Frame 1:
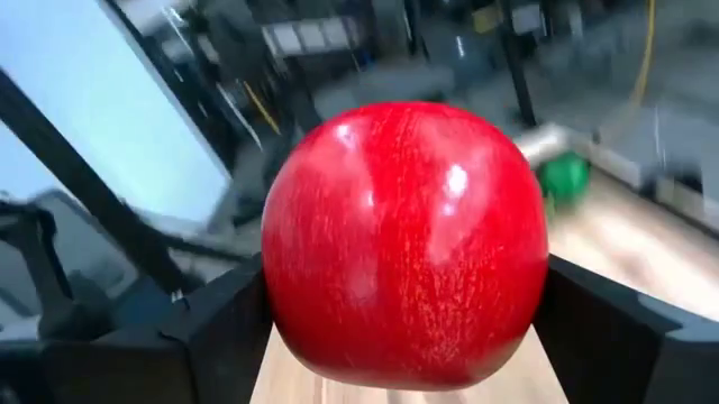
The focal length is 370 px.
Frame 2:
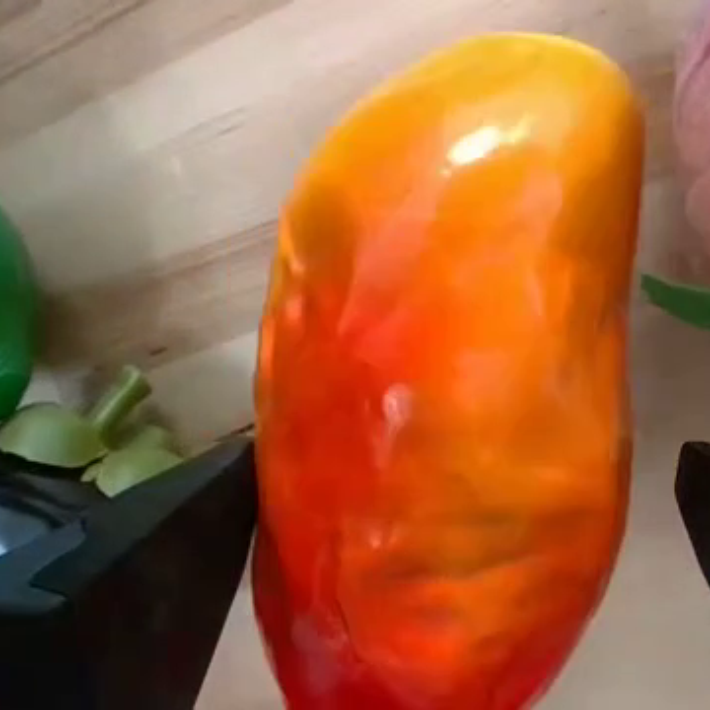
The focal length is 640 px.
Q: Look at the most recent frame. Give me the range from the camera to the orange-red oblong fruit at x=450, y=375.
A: 7.5cm
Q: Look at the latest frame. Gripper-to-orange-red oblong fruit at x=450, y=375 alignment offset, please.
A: left by 0.7cm, up by 2.8cm
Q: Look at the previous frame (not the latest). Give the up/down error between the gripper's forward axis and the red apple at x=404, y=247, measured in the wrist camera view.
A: up by 2.1cm
